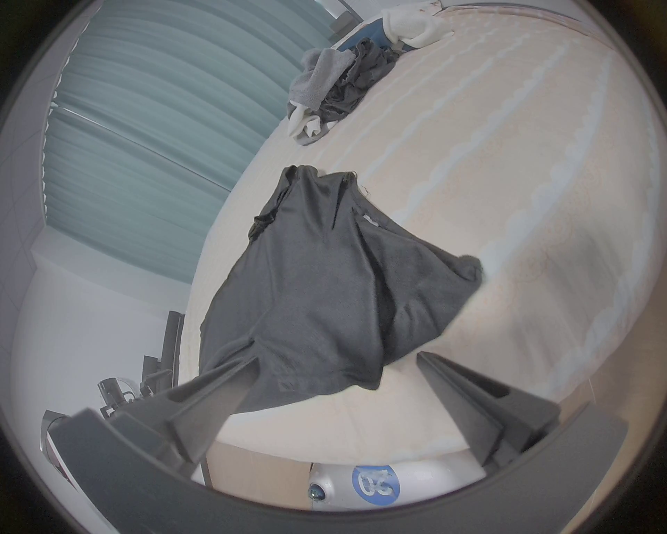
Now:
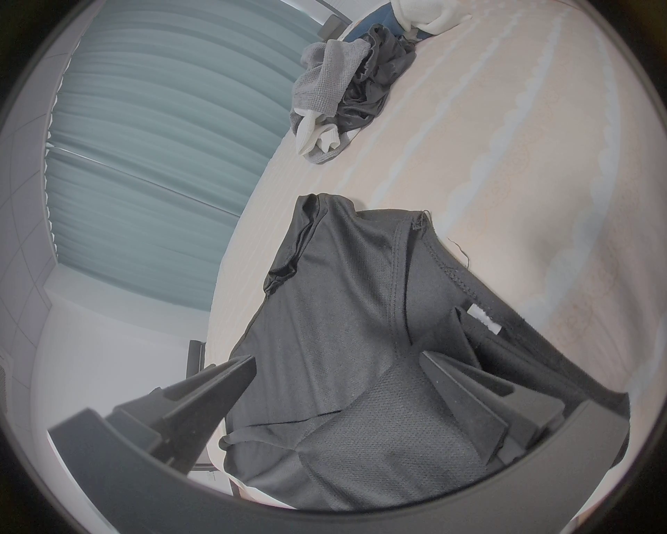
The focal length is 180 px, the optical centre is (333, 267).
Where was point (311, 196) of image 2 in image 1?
[292, 167]
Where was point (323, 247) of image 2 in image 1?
[294, 200]
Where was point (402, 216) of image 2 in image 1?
[339, 175]
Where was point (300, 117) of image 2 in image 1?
[294, 107]
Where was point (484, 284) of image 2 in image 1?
[374, 206]
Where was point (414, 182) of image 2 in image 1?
[355, 157]
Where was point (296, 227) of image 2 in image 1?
[279, 188]
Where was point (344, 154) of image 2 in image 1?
[322, 139]
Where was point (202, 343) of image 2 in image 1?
[181, 312]
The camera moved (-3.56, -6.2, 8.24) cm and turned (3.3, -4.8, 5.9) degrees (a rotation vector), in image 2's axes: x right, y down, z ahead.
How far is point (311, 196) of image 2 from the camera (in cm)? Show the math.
Same point in image 1: (292, 167)
Lens distortion: too large to triangulate
Depth ≈ 23.8 cm
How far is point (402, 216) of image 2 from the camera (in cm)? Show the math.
Same point in image 1: (339, 175)
Lens distortion: small
Without the rotation = (339, 175) rotated by (-3.3, 4.8, -5.9) degrees = (345, 186)
Disparity in x = 345 − 402 = -57 px
Pixels from centre = 345 − 333 = 12 px
Depth = (focal length × move right − pixels from centre × move ahead) / disparity = (180 × (-3.56) − 12 × 8.24) / (-57) = (-640.8 − 98.88) / (-57) = -739.68 / (-57) = 13.0 cm
